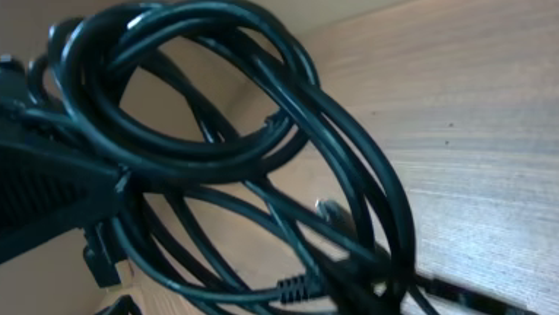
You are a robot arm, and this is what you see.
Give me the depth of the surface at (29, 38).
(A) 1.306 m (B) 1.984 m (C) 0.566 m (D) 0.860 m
D
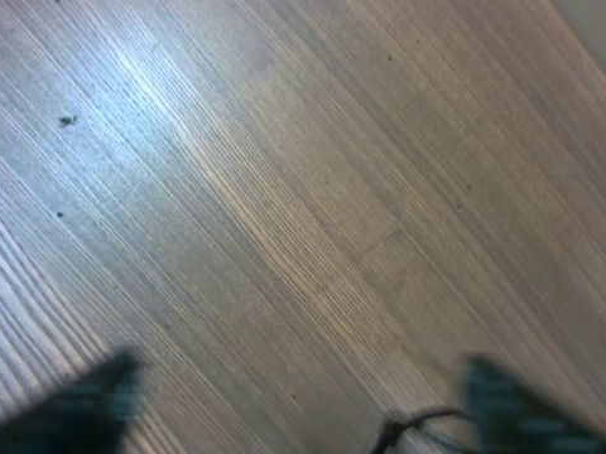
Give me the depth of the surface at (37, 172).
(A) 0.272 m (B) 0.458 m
A
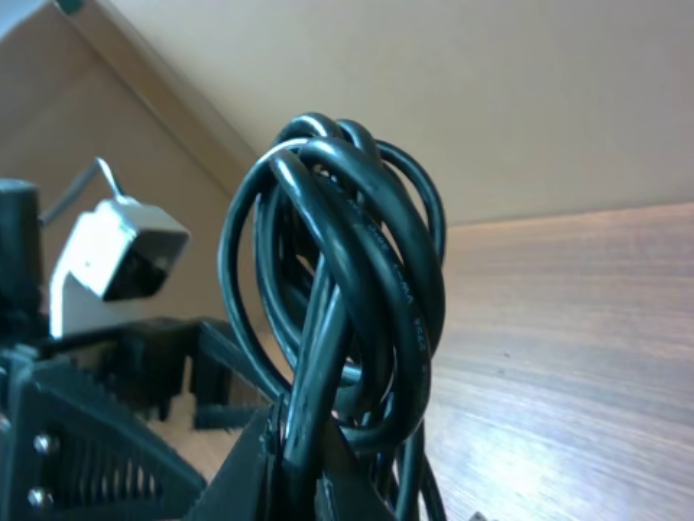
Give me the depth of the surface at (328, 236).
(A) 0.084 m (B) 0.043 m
A
